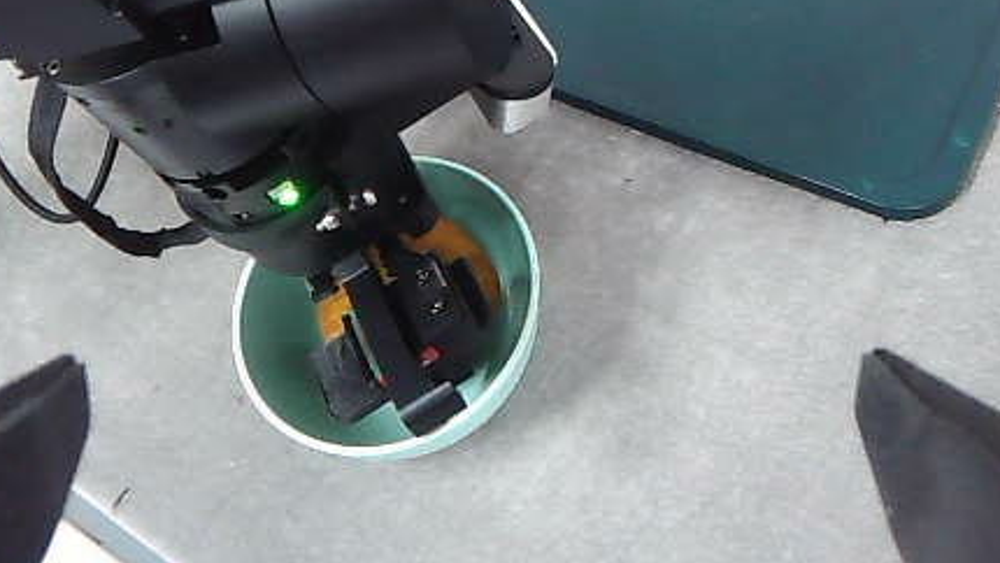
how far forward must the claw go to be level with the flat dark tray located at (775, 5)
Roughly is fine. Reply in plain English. About 36cm, forward only.
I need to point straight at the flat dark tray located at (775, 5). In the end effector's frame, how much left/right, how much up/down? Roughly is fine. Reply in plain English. To center the flat dark tray located at (775, 5) on the tool axis, the gripper moves 14cm right and 5cm down.
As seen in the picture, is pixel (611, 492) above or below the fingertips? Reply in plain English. In the picture, pixel (611, 492) is below the fingertips.
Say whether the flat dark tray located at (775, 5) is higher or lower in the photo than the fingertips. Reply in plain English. In the photo, the flat dark tray located at (775, 5) appears higher than the fingertips.
